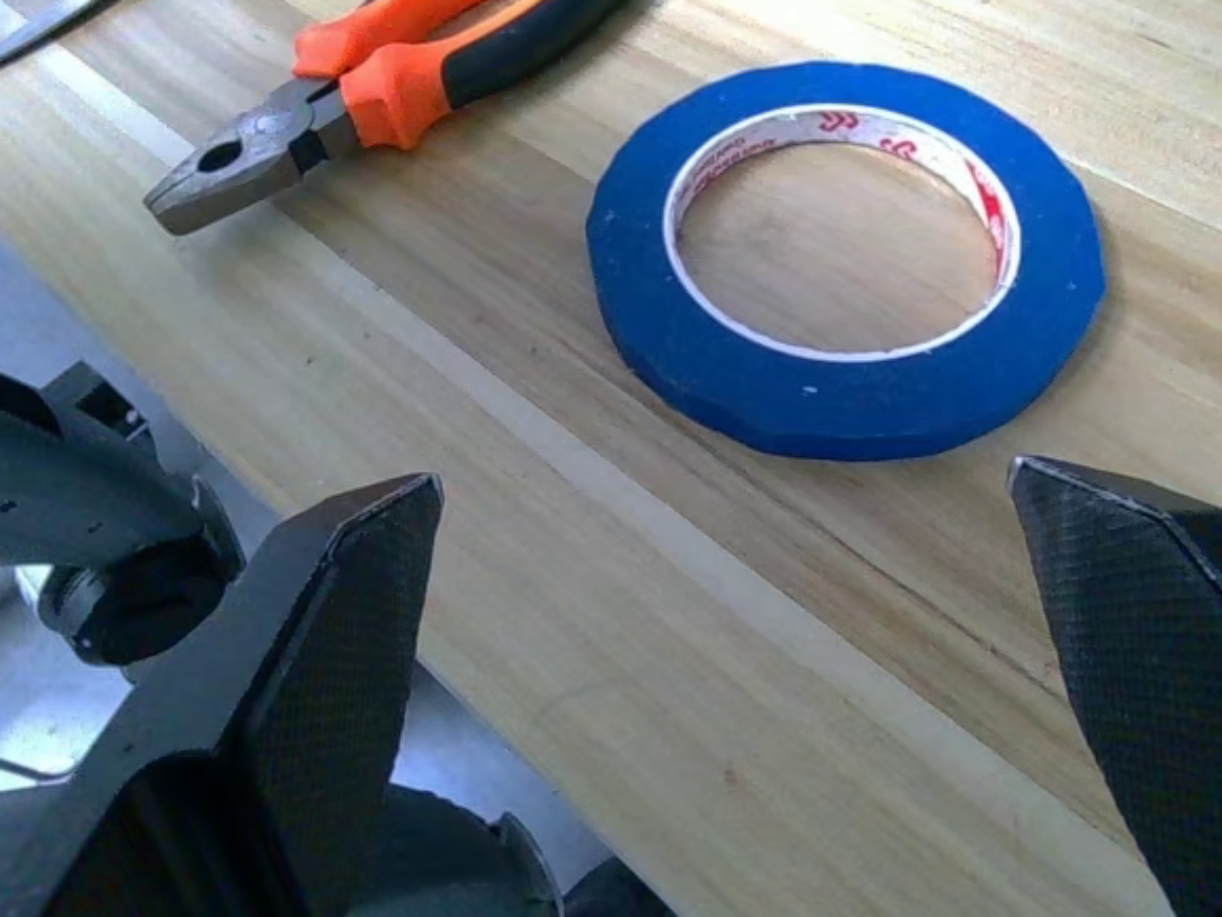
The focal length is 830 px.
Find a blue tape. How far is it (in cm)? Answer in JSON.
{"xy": [925, 397], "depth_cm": 17.5}
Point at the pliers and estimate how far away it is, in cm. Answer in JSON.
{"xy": [369, 87], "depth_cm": 22.1}
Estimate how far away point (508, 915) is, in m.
0.33
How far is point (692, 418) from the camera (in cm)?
18.6
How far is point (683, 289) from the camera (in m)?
0.19
